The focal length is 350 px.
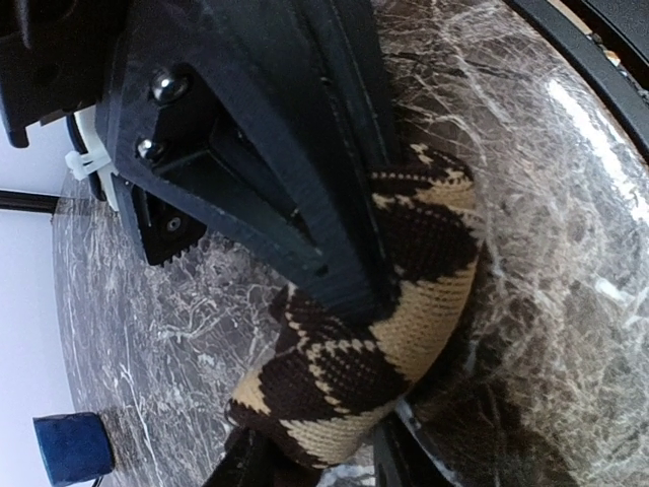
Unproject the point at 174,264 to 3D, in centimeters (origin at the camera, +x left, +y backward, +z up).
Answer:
(8.3, -19.4, -1.1)

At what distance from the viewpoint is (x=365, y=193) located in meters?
0.063

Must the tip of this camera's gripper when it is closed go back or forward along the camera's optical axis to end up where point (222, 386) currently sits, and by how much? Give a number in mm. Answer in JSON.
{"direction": "forward", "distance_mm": 70}

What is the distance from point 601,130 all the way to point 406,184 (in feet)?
0.198

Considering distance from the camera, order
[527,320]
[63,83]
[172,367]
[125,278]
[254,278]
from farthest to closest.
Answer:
[125,278]
[172,367]
[254,278]
[527,320]
[63,83]

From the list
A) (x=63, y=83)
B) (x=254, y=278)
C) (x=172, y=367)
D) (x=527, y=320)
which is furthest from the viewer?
(x=172, y=367)

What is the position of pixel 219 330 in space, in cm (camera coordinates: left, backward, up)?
(4.7, -16.3, -4.2)

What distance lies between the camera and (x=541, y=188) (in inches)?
3.07

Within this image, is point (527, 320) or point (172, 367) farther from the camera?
point (172, 367)

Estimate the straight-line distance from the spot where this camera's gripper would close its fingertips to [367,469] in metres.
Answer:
0.036

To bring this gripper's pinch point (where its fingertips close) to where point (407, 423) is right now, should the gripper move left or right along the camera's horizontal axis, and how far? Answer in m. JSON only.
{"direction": "right", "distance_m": 0.027}

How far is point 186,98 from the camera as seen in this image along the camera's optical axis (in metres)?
0.061

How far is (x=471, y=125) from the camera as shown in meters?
0.091

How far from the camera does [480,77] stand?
8.8 cm

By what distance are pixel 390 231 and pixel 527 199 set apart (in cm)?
4.6

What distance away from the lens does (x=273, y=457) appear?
79 mm

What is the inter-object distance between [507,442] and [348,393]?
0.175 feet

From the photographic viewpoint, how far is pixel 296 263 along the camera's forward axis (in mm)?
73

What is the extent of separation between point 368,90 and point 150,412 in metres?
0.261

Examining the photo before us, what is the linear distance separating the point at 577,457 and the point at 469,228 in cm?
7.3

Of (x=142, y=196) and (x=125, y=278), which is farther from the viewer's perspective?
(x=125, y=278)

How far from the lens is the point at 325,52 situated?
0.057m

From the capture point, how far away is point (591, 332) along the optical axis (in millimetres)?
67

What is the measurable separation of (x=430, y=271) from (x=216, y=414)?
0.492ft

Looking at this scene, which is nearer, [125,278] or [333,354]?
[333,354]

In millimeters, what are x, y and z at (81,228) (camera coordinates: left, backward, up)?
(297, -373, 20)

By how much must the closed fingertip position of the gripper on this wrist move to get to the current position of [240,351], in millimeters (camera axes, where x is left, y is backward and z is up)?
(36, -61, 3)
